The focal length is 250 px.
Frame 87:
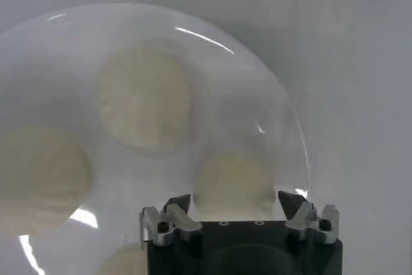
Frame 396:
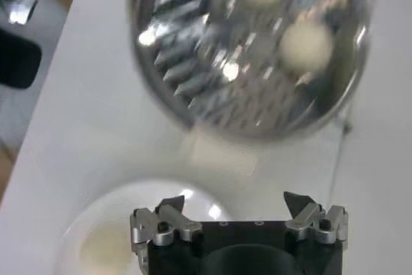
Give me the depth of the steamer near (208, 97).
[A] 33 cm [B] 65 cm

A

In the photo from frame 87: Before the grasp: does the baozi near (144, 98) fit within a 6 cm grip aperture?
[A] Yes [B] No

B

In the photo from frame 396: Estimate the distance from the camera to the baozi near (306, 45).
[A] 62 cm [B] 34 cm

B

